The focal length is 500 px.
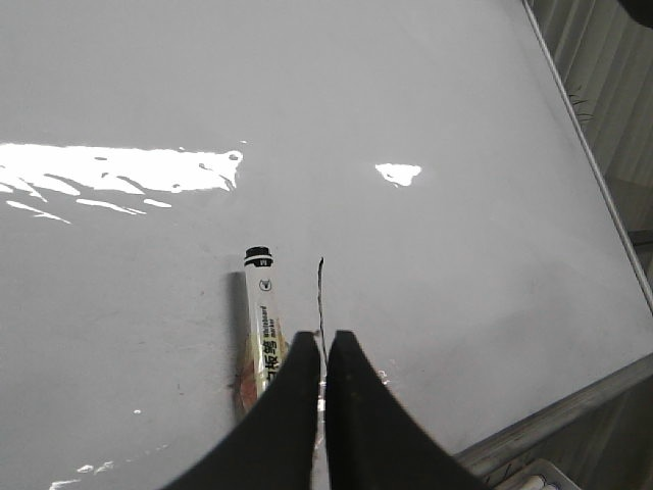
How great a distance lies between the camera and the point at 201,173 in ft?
0.969

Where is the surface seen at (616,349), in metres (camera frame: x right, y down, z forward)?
(0.287, 0.124, 0.503)

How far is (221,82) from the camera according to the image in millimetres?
326

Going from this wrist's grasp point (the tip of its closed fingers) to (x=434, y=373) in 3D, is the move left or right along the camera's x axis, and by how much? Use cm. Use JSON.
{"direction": "right", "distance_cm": 7.5}

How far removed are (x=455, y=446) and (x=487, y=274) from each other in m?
0.142

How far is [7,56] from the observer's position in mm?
254

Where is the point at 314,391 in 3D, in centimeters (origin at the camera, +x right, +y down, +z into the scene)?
(-0.2, 2.9, 8.7)

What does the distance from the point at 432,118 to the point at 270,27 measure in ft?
0.531

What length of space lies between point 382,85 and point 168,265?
241 mm

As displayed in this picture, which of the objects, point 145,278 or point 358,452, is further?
point 145,278

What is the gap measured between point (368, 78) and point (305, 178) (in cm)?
12.2

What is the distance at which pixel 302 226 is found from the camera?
326 mm

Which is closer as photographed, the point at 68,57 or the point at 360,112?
the point at 68,57

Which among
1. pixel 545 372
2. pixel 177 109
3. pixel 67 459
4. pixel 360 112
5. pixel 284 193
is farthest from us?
pixel 545 372

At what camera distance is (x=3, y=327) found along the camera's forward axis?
0.217 m

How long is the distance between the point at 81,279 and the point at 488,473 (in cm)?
30.1

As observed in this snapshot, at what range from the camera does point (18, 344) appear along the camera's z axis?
0.218m

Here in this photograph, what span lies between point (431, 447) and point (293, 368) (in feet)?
0.101

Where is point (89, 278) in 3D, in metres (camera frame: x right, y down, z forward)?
(-0.114, 0.026, 0.242)

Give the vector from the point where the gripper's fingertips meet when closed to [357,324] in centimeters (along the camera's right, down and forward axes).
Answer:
(2.0, 3.2, 21.0)

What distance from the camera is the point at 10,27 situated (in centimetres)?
25.9

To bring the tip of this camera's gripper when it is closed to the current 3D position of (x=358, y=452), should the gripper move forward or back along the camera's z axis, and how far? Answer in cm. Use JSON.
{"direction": "back", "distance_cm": 4.8}

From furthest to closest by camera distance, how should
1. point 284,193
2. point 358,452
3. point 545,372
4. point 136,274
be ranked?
point 545,372
point 284,193
point 136,274
point 358,452

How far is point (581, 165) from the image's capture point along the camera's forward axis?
0.574 meters

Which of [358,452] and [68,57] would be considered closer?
[358,452]

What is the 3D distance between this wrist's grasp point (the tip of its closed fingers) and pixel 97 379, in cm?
15.9

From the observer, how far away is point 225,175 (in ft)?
1.000
